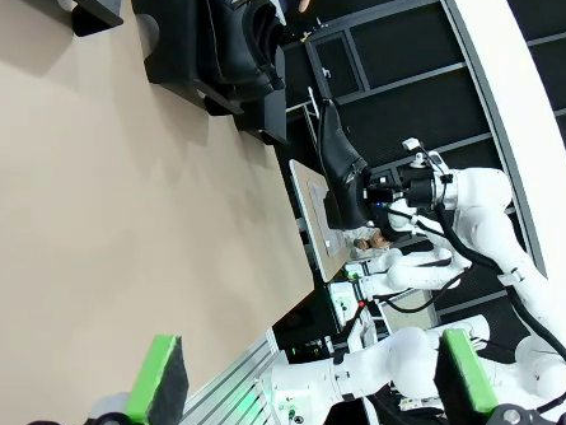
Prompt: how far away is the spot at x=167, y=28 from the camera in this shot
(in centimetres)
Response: 60.1 centimetres

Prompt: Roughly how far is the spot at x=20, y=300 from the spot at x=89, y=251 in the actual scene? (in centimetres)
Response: 10.4 centimetres

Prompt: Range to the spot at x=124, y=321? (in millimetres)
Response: 404 millimetres

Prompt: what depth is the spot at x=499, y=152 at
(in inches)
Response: 170.9 inches

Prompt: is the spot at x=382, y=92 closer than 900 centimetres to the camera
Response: yes

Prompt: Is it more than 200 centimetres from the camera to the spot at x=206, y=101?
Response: no

